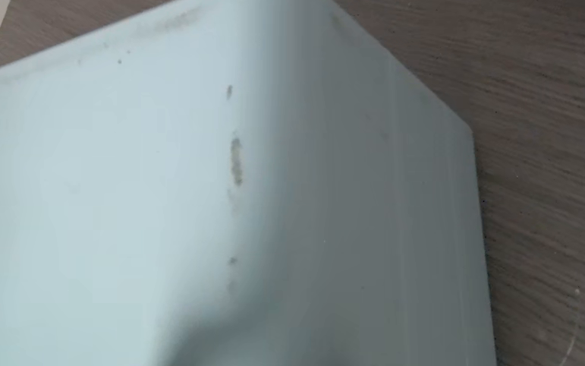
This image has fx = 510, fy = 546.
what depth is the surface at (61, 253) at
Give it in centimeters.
Roughly 12.8 cm from the viewpoint.

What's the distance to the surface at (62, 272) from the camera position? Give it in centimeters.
Roughly 12.6 cm from the viewpoint.

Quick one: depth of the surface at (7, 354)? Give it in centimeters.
Maybe 13.5 cm.

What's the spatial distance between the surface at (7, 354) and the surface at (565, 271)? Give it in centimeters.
Estimated: 20.2 cm.

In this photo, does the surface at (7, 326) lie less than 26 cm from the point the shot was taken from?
yes

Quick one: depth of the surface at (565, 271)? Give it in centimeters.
Depth: 22.0 cm.

